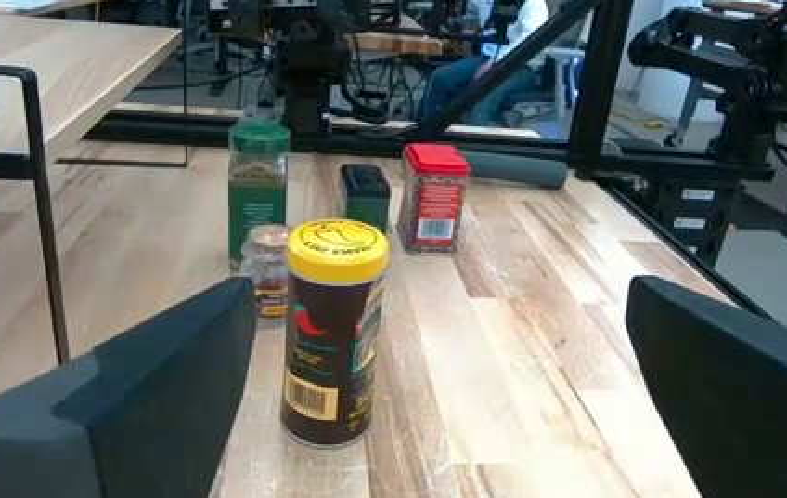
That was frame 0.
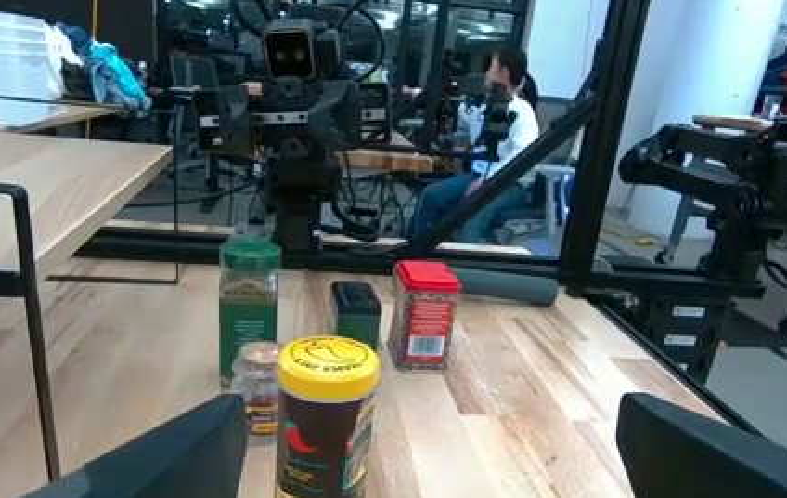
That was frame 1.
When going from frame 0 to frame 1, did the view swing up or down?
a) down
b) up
b)
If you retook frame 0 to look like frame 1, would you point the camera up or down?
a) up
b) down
a)
